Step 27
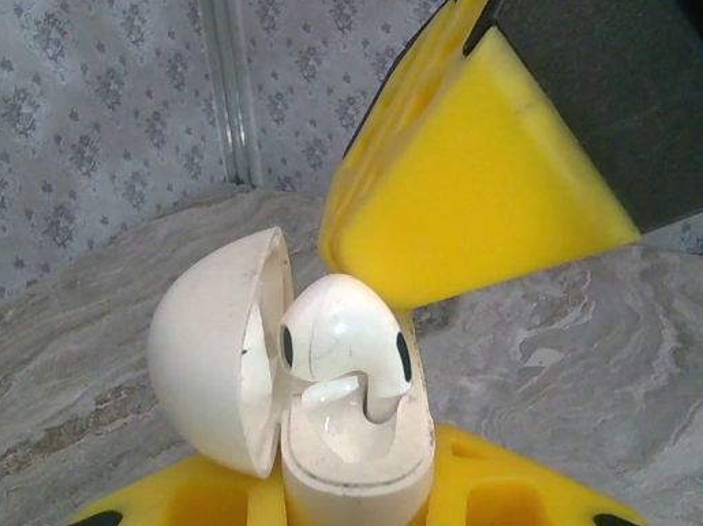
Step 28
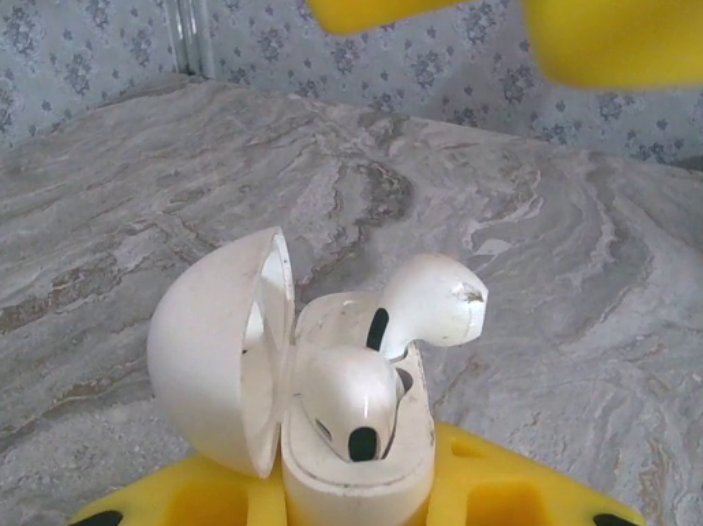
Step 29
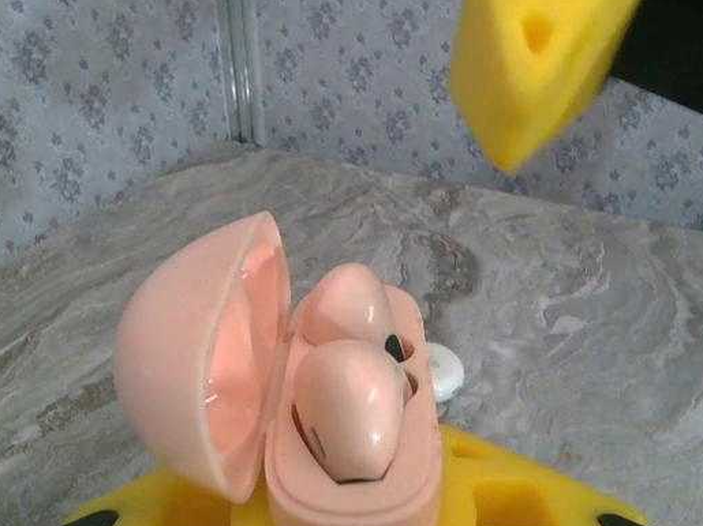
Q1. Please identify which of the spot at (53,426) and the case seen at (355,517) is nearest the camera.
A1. case seen at (355,517)

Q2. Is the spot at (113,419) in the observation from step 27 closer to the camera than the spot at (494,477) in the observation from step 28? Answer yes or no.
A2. No.

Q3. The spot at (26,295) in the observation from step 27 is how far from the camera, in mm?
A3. 538

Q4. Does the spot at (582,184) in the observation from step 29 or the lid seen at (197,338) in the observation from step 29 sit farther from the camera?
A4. spot at (582,184) in the observation from step 29

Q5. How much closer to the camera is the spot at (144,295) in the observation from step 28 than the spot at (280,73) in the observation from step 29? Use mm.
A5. 395

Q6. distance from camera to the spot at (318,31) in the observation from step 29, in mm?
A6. 727

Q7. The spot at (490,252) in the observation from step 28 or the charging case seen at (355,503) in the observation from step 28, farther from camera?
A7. spot at (490,252) in the observation from step 28

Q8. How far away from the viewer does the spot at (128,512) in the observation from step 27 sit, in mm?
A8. 62

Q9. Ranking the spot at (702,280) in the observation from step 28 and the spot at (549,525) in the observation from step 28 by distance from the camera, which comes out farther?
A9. spot at (702,280) in the observation from step 28

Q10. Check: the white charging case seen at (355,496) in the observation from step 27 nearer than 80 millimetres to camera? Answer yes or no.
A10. Yes.

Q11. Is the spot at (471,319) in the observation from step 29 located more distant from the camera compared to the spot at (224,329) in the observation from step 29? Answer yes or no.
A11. Yes.

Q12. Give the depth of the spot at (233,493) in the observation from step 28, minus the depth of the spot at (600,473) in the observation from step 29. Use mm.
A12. -256

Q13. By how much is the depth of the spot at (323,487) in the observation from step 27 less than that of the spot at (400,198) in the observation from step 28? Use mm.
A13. 442

